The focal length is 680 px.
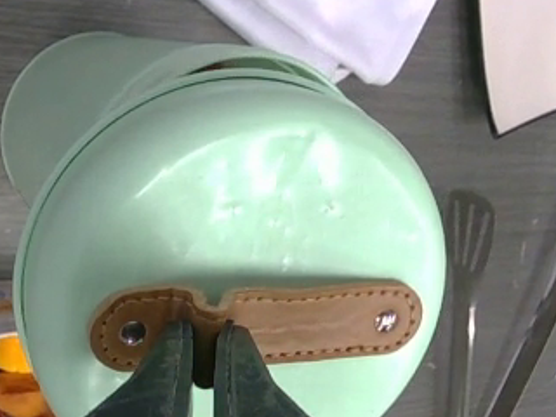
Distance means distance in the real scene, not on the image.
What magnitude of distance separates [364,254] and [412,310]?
19mm

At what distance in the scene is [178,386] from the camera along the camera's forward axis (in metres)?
0.101

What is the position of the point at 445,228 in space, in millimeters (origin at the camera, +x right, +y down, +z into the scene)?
(118, 15, 500)

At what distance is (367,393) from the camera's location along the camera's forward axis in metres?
0.173

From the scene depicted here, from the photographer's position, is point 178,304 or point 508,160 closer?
point 178,304

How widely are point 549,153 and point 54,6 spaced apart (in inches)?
14.95

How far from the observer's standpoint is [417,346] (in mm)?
174

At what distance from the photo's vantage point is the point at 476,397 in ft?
1.874

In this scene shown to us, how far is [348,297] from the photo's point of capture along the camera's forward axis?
0.505 ft

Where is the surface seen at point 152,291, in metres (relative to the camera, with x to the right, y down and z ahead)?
(-0.026, 0.017, 0.138)

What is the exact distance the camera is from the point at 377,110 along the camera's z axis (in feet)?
1.451

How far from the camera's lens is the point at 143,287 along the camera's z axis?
0.456ft

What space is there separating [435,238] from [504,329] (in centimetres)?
43.4

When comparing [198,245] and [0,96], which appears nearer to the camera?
[198,245]

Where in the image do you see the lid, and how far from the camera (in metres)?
(242,186), 0.142 metres

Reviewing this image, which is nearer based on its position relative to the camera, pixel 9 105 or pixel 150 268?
pixel 150 268

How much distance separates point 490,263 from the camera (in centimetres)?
53.6
